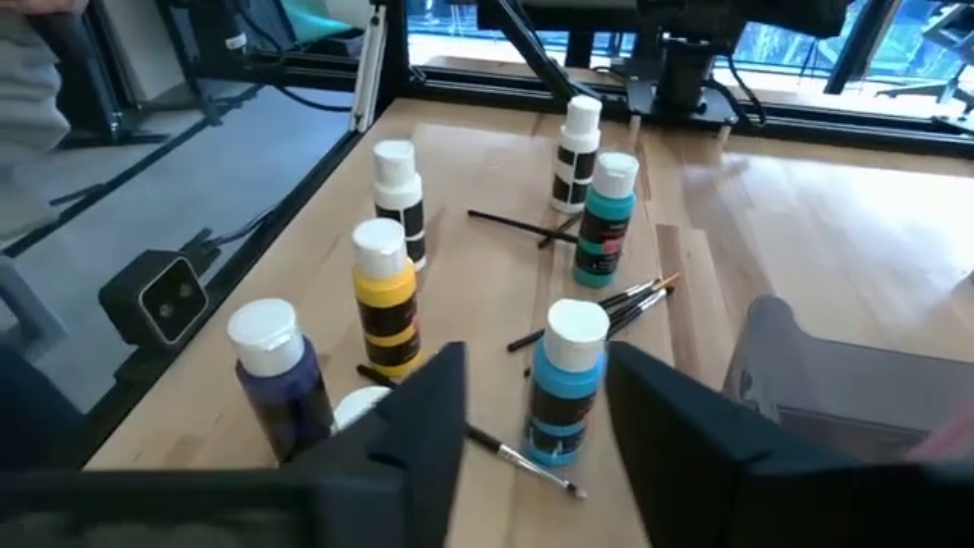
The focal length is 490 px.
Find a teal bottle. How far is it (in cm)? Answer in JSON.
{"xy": [611, 200], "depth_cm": 33.3}
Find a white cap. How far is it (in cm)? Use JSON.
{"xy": [262, 328], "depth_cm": 20.2}
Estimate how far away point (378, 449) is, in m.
0.06
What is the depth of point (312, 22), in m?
3.19
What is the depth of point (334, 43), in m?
3.23
